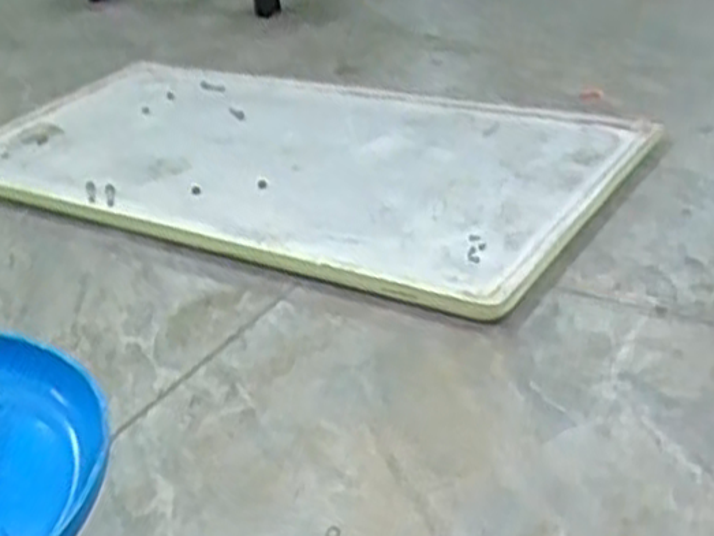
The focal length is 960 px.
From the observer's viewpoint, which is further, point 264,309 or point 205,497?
point 264,309

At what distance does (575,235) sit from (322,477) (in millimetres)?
513

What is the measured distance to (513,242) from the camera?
1.300m

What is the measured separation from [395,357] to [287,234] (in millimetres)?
361

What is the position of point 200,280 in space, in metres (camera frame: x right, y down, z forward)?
(-0.219, 0.018, 1.343)

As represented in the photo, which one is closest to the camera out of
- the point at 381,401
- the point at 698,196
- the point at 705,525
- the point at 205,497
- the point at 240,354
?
the point at 705,525

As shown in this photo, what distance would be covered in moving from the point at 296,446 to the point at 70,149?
1013 mm

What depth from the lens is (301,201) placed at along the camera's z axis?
1489 mm

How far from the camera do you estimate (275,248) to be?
1358mm

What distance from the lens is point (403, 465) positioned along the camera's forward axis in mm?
956

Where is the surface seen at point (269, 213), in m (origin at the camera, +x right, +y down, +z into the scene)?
(-0.134, -0.083, 1.478)

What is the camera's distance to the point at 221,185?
1557 mm

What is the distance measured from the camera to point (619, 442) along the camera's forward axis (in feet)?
3.130

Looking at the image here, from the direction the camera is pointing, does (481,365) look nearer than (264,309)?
Yes

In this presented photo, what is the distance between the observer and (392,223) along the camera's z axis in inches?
54.34

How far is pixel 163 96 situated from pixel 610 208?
107.0 centimetres

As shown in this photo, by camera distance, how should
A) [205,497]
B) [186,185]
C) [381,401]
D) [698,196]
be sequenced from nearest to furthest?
[205,497] < [381,401] < [698,196] < [186,185]

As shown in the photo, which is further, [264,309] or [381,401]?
[264,309]

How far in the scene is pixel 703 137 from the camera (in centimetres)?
164.7

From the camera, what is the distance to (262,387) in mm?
1109

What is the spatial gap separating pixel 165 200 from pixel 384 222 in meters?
0.405

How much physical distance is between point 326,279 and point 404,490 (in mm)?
416

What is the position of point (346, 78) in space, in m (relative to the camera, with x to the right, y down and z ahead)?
(-0.025, -0.439, 2.230)
